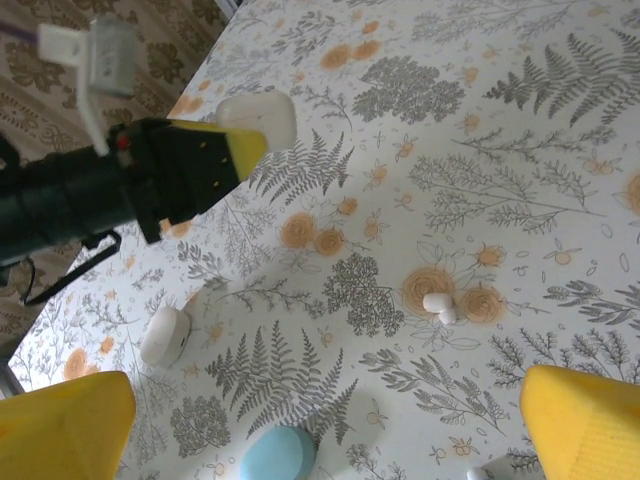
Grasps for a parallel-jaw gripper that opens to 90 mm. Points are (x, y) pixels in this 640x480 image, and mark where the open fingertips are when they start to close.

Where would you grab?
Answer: [[420, 326], [464, 293]]

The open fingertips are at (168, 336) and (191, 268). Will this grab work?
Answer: No

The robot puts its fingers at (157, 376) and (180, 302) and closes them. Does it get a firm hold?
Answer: Yes

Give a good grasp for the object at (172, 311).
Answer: [[157, 374], [184, 304]]

